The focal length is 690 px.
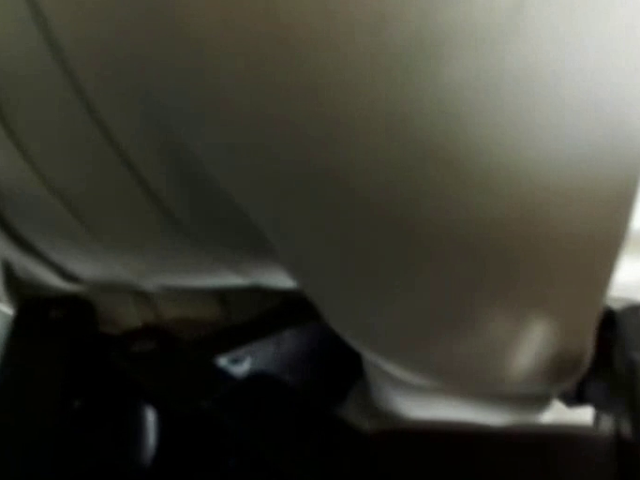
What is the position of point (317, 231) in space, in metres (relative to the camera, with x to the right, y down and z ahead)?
(-0.001, -0.002, 0.142)

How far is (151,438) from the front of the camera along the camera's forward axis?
0.095 metres

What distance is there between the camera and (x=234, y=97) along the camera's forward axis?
5.51 inches

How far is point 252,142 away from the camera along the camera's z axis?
0.141 metres

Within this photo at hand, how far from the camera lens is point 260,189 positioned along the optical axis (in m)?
0.141

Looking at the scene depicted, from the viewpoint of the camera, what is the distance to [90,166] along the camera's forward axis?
5.47 inches

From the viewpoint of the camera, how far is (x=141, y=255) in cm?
14.4

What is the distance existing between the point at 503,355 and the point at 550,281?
0.067 ft

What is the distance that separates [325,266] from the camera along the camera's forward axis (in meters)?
0.140

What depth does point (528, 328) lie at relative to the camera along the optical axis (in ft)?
0.460

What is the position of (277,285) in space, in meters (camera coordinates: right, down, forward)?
(-0.009, 0.010, 0.150)

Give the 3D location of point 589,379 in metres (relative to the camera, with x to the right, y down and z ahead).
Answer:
(0.041, 0.021, 0.109)

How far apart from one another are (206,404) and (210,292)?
0.184ft

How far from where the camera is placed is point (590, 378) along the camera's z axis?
0.353 ft
